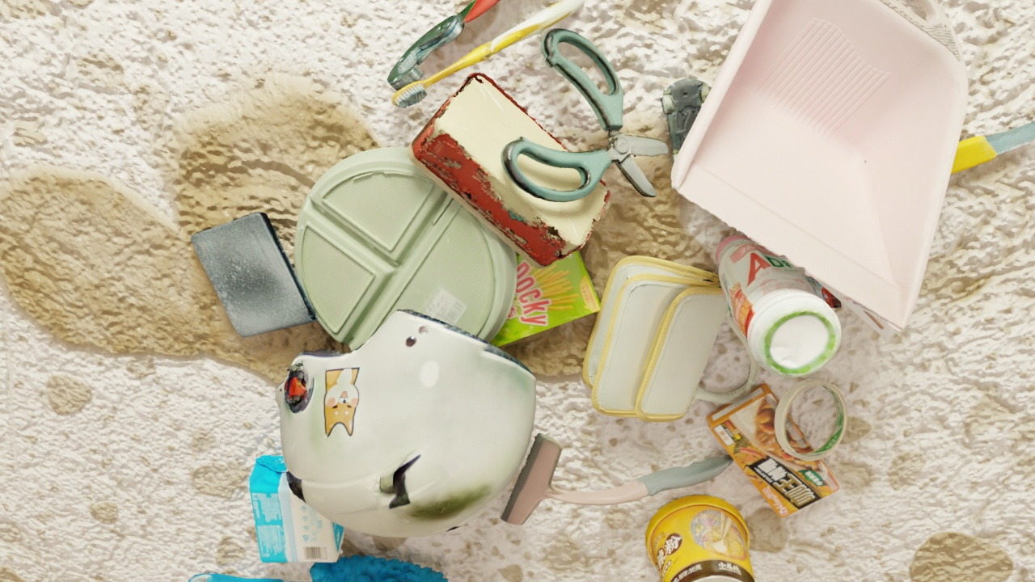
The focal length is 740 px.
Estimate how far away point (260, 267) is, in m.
0.729
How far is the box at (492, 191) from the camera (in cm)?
65.2
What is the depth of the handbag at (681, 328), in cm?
75.0
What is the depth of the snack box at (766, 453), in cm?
81.2
